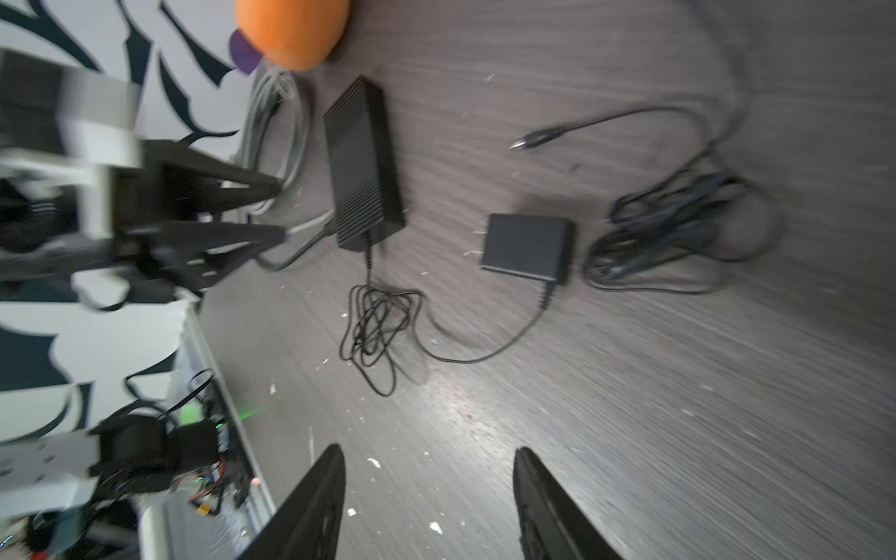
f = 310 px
Prompt: From the camera's view, if the gripper moved a little rightward, would the space between it and the black power adapter at pixel (528, 248) get larger or smaller?
Response: Smaller.

Prompt: If the black power adapter at pixel (528, 248) and the tangled lead at pixel (376, 329) swapped places, would the black power adapter at pixel (528, 248) look smaller to the camera afterward?
Response: Yes.

Prompt: If a robot cleared objects in order of distance from the camera, nearest first, would the black power adapter at pixel (528, 248) be cleared before the tangled lead at pixel (376, 329)?
Response: Yes.

